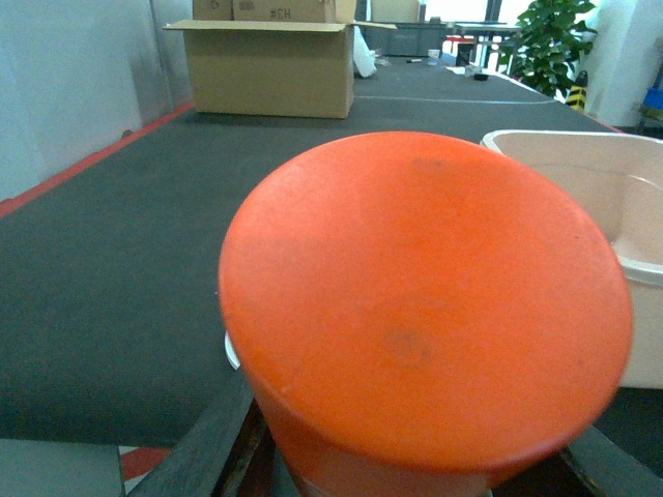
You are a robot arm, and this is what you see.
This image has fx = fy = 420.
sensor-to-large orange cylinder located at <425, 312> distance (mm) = 59
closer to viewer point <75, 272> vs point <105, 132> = point <75, 272>
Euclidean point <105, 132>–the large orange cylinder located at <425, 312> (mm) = 1128
